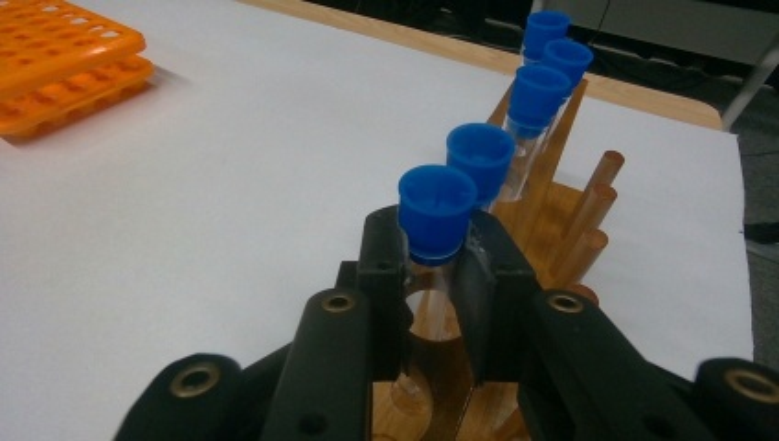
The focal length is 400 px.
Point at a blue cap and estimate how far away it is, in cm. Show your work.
Position in the image: (436, 188)
Edges: (438, 166), (438, 263)
Span in pixels = 263 - 166 = 97 px
True span ≈ 2.1 cm
Depth = focal length * true span / span in pixels = 400 * 2.1 / 97 = 8.7 cm
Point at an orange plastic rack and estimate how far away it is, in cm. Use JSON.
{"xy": [72, 65], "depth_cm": 29.0}
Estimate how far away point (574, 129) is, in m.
0.326
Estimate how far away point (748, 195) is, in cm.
121.4
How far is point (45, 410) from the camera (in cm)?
16.9
